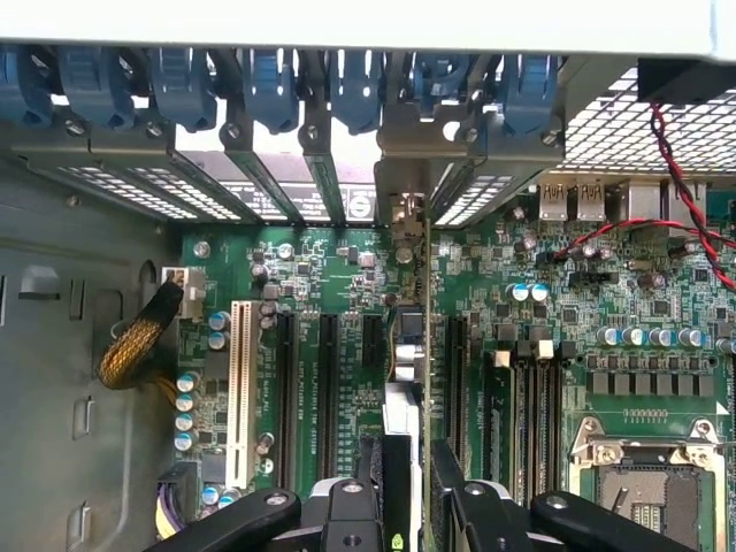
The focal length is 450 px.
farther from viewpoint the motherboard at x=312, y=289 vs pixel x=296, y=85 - the motherboard at x=312, y=289
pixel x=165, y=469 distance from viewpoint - 21.8 cm
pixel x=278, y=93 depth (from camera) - 10.4 cm
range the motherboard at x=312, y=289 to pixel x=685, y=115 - 16.1 cm
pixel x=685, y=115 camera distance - 13.5 cm
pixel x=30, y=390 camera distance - 13.5 cm
